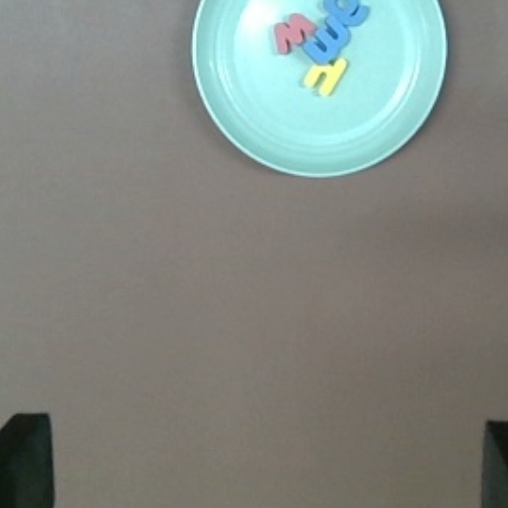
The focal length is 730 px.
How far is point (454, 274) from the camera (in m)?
0.639
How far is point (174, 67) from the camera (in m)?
0.601
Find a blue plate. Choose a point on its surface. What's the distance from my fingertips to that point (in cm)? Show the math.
Where the fingertips would meet: pixel (269, 456), depth ≈ 16.4 cm
Blue plate: pixel (261, 97), depth ≈ 60.2 cm
Forward = object depth - fingertip depth = 60.2 - 16.4 = 43.8 cm
Right of the fingertips ≈ -3.4 cm
Down from the fingertips ≈ -13.0 cm
Total distance = sqrt(forward^2 + right^2 + down^2) = sqrt(43.8^2 + (-3.4)^2 + (-13.0)^2) = 45.8 cm
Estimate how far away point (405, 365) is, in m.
0.655
